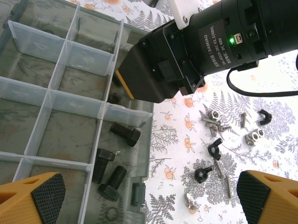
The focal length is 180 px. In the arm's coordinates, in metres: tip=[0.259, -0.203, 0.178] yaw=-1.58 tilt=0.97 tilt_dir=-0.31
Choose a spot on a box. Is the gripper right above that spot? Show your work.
Box: pixel (39, 42)
Going straight down, the gripper lands at: (104, 193)
Error right in the picture ~ -0.104 m
Error up in the picture ~ 0.177 m
Picture right, in the arm's axes = (cos(yaw), sin(yaw)) = (cos(-1.58), sin(-1.58)) = (-0.009, -1.000)
Picture up, in the arm's axes = (-sin(yaw), cos(yaw)) = (1.000, -0.009)
Move = error right * picture right + error up * picture up = -0.104 * (-0.009, -1.000) + 0.177 * (1.000, -0.009) = (0.178, 0.102) m
New position = tip + move = (0.259, -0.203) + (0.178, 0.102) = (0.437, -0.101) m
Length of the move = sqrt(0.178**2 + 0.102**2) = 0.205 m
Lined up (within 0.02 m)? 0.205 >= 0.02, so no
